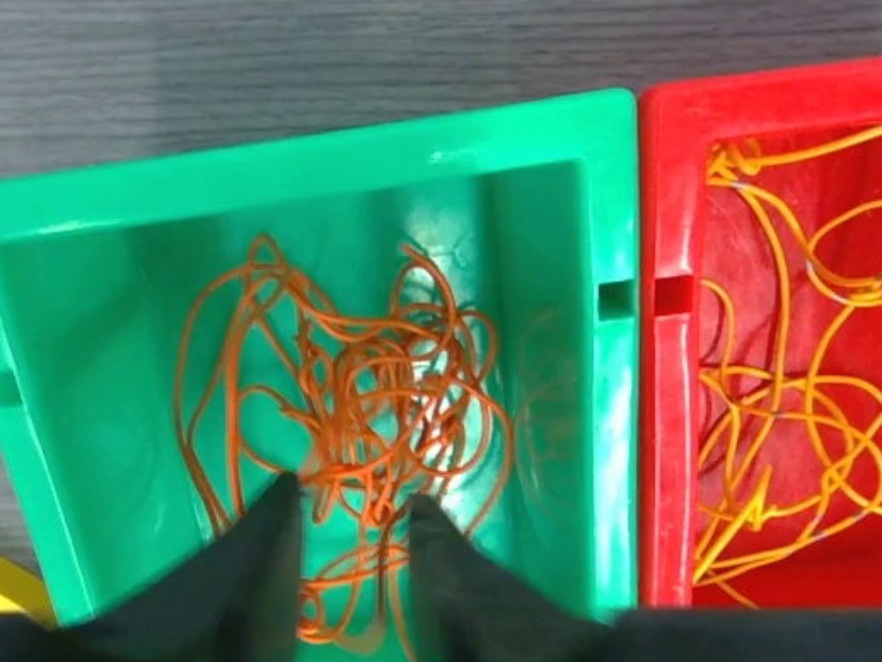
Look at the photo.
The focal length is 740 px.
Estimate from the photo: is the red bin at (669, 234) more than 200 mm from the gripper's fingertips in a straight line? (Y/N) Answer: N
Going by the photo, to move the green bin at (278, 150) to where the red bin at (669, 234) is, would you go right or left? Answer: right
